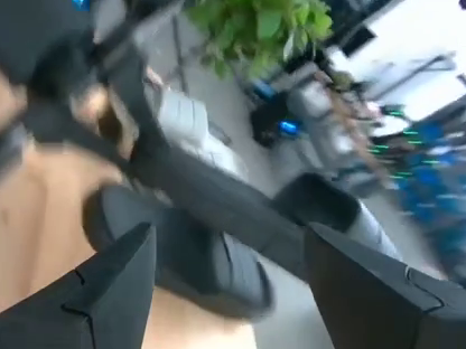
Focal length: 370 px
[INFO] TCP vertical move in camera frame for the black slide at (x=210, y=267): down
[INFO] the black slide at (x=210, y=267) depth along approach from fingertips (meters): 0.237
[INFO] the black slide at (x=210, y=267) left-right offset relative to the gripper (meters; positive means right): -0.005
